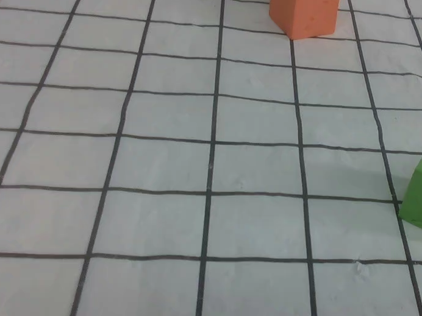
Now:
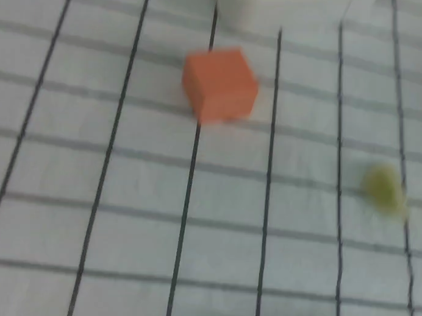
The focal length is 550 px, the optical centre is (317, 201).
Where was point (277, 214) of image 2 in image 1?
[381, 96]
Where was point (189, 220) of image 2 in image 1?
[302, 104]
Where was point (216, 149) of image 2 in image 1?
[312, 56]
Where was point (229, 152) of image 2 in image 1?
[324, 56]
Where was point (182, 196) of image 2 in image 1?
[290, 86]
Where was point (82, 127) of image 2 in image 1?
[191, 46]
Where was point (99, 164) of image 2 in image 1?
[212, 68]
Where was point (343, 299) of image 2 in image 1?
out of view
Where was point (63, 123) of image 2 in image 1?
[174, 44]
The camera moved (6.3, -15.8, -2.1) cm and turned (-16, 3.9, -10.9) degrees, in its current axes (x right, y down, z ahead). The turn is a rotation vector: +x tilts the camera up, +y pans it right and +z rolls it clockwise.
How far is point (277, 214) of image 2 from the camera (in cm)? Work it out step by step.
In image 1: (381, 96)
Lens distortion: small
Without the rotation = (381, 96) rotated by (16, -3.9, 10.9) degrees = (383, -62)
Parallax in y = -62 - 214 = -276 px
Pixels from centre = -62 - 201 = -263 px
Depth = (focal length * move down - pixels from centre * move ahead) / parallax = (550 * (-15.8) - (-263) * (-2.1)) / (-276) = (-8690 - 552.3) / (-276) = -9242.3 / (-276) = 33.5 cm
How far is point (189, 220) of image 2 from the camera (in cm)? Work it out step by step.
In image 1: (302, 104)
Lens distortion: small
Without the rotation = (302, 104) rotated by (16, -3.9, 10.9) degrees = (297, -72)
Parallax in y = -72 - 220 = -292 px
Pixels from centre = -72 - 201 = -273 px
Depth = (focal length * move down - pixels from centre * move ahead) / parallax = (550 * (-15.8) - (-273) * (-2.1)) / (-292) = (-8690 - 573.3) / (-292) = -9263.3 / (-292) = 31.7 cm
